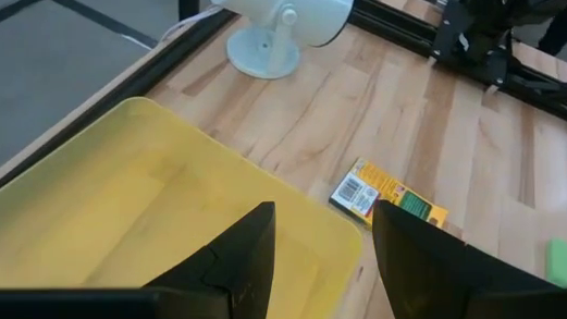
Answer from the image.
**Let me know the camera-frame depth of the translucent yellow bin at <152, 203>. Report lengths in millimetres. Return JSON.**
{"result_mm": 356}

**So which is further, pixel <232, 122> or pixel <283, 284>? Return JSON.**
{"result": "pixel <232, 122>"}

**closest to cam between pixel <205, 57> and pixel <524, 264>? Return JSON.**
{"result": "pixel <524, 264>"}

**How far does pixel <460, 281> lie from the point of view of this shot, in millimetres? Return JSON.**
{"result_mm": 60}

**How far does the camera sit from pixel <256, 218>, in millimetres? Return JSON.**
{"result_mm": 91}

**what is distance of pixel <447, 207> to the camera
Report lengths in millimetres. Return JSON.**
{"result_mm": 415}

